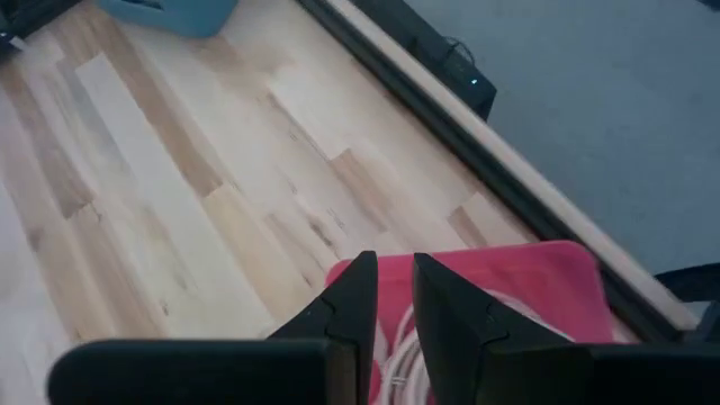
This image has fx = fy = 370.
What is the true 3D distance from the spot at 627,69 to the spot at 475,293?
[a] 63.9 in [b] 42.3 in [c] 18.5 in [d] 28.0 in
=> a
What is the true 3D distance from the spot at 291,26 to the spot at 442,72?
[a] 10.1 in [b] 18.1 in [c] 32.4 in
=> b
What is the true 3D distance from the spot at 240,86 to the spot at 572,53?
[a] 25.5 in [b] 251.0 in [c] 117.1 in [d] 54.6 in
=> d
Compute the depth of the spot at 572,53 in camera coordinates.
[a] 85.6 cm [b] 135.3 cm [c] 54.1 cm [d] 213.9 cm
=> b
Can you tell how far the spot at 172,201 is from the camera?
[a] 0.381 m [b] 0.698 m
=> a
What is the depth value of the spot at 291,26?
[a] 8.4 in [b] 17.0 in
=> b
